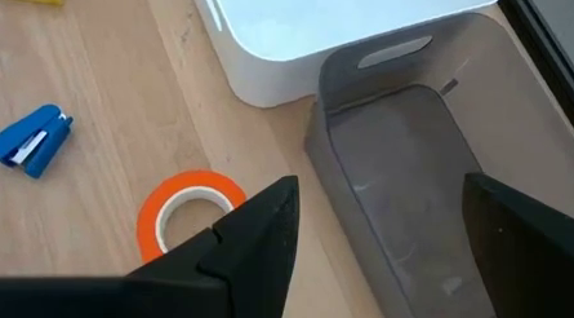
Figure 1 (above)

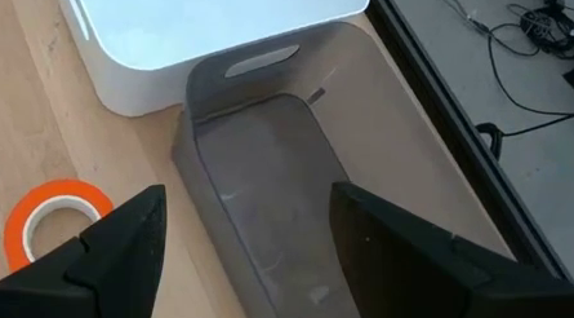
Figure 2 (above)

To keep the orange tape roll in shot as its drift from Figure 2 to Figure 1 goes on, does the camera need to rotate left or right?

right

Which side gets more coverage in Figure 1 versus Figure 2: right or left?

left

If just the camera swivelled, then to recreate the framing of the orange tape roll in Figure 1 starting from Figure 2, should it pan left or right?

left

